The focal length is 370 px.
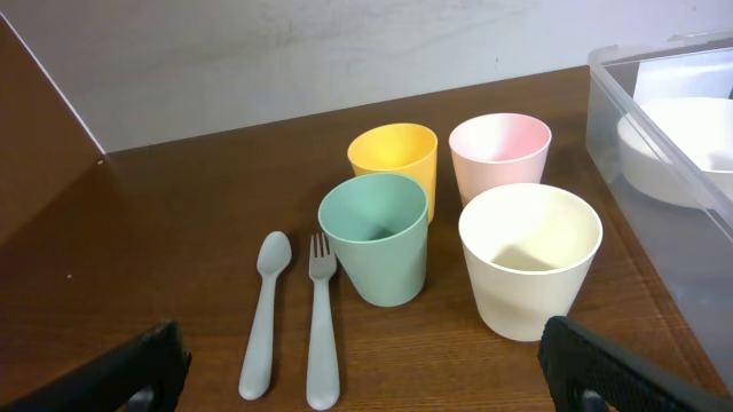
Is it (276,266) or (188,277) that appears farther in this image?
(188,277)

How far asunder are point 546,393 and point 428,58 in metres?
0.486

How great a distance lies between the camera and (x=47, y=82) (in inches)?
23.83

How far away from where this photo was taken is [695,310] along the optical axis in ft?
0.725

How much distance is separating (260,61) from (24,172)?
38.9 cm

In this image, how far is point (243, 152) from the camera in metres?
0.568

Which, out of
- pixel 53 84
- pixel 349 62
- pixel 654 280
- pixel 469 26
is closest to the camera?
pixel 654 280

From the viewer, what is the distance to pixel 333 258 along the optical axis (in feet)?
1.122

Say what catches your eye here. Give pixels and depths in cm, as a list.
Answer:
- grey spoon (263,309): 30.8 cm

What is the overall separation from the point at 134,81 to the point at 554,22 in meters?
0.663

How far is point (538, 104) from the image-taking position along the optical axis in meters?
0.495

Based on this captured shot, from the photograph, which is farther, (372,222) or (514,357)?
(372,222)

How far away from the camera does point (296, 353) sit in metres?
0.279

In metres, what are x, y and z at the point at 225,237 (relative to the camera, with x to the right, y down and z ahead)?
(-0.158, 0.034, 0.412)

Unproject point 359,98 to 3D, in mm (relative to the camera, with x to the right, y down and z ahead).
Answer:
(-15, -178, 611)

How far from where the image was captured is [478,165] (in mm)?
277

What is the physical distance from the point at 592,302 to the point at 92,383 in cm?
28.8

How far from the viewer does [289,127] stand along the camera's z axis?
60.6 centimetres
